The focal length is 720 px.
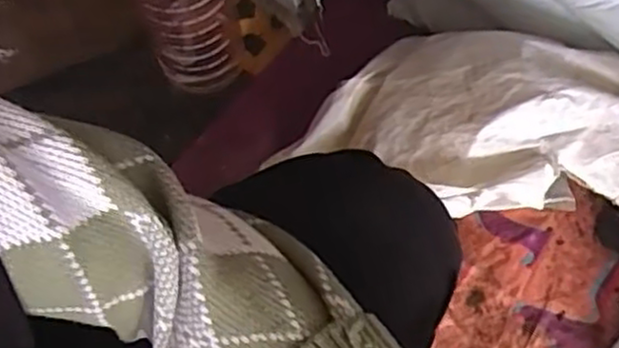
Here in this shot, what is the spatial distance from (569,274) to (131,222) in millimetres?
643

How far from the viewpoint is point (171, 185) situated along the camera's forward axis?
0.351 m

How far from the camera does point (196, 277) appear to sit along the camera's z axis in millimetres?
340

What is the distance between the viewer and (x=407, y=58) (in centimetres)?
80.3

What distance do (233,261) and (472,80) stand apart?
17.91 inches

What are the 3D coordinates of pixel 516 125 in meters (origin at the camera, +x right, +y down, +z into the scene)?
(0.207, -0.049, 0.725)

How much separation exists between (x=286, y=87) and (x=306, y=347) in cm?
65.5

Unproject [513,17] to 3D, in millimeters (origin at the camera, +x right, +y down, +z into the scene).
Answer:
(242, -186, 855)

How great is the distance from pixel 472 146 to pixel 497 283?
203mm

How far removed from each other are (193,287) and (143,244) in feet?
0.101

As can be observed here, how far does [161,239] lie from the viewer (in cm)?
33.0

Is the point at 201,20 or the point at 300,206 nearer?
the point at 300,206

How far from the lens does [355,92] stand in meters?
0.785

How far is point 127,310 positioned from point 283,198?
0.375 ft

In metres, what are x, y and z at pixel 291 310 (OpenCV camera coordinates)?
(-0.009, 0.066, 0.356)

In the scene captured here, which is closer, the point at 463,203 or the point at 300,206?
the point at 300,206

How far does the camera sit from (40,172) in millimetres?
298

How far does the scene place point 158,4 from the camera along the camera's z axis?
0.741m

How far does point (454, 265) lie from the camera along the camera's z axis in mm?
407

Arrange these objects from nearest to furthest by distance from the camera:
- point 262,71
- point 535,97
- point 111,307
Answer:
point 111,307 < point 535,97 < point 262,71

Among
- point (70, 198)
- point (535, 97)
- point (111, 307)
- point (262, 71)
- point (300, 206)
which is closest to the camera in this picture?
point (70, 198)

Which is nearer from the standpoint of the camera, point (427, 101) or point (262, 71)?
point (427, 101)

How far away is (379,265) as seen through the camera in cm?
40.7
